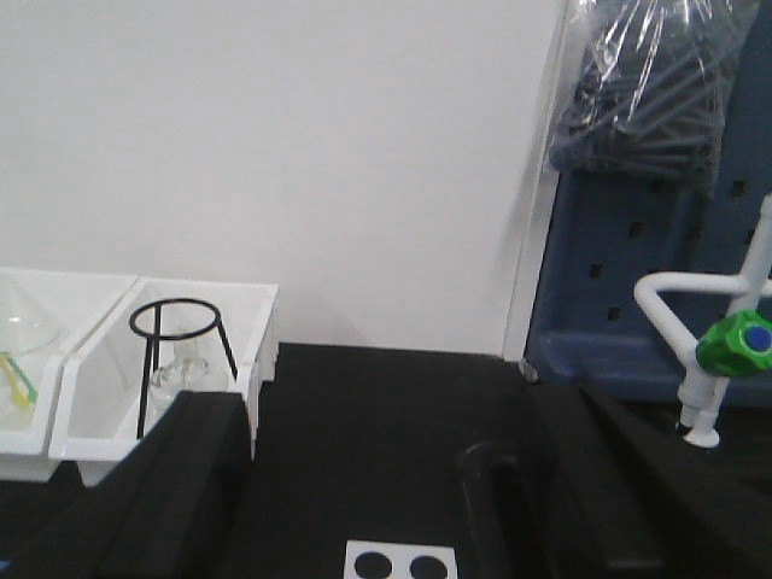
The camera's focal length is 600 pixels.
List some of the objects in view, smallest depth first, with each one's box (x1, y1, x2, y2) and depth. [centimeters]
green knob: [696, 310, 772, 378], 39.1 cm
black wire ring stand: [129, 298, 238, 439], 53.3 cm
white plastic bin: [49, 277, 277, 486], 54.0 cm
clear plastic bag: [549, 0, 760, 193], 57.2 cm
white plastic bin: [0, 268, 138, 481], 67.8 cm
blue plastic panel: [526, 1, 772, 405], 69.1 cm

